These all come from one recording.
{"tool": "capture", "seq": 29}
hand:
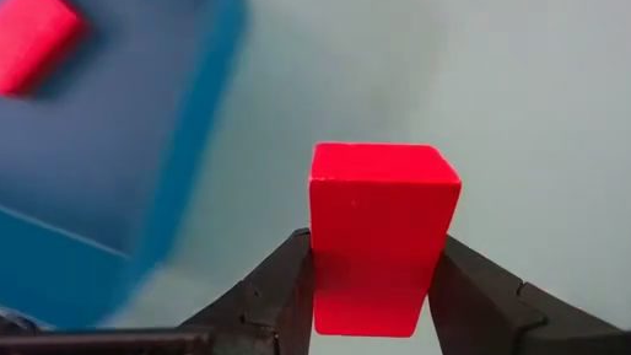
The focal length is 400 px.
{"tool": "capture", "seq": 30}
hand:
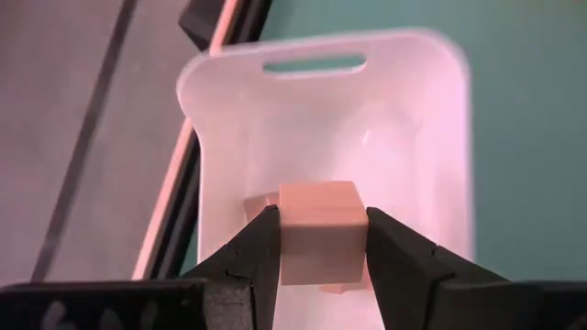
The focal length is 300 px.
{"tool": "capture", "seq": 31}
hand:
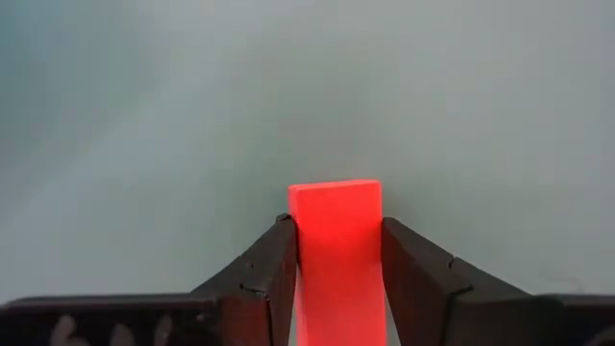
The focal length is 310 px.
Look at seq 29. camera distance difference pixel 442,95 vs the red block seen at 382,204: 134 millimetres
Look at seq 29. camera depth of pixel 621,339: 40 millimetres
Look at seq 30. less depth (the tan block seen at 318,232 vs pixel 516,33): The tan block seen at 318,232
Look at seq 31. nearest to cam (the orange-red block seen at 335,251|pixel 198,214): The orange-red block seen at 335,251
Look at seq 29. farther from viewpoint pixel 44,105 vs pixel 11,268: Pixel 44,105
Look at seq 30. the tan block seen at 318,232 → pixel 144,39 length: 1518 millimetres
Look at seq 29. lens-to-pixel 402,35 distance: 214 millimetres
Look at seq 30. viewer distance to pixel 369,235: 96 millimetres
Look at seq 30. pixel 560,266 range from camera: 178 millimetres
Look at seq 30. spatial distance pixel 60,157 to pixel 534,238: 1729 millimetres
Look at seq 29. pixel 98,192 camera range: 237 millimetres
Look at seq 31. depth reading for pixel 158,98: 124 millimetres
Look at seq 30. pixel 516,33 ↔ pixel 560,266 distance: 150 millimetres
